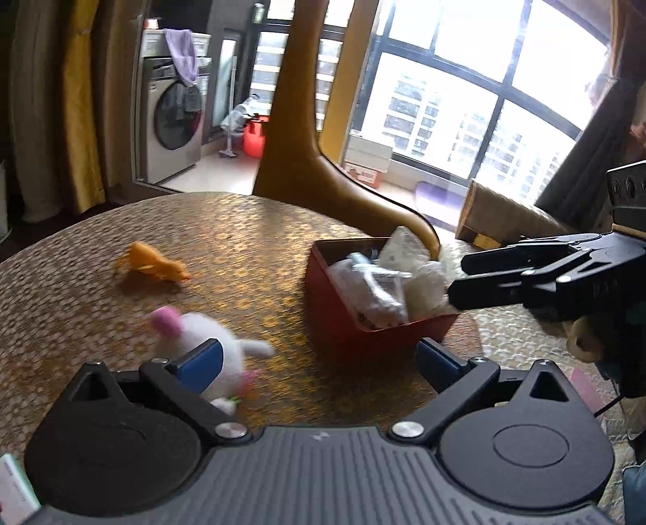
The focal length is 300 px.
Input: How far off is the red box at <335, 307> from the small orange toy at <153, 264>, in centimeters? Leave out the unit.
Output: 26.3
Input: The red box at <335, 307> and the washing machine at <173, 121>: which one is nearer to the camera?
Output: red box
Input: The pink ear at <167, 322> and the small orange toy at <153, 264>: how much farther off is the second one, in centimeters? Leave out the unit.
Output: 16.0
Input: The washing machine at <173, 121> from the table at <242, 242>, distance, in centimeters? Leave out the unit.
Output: 157.7
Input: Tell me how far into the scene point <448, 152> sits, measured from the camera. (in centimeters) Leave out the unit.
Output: 231.1
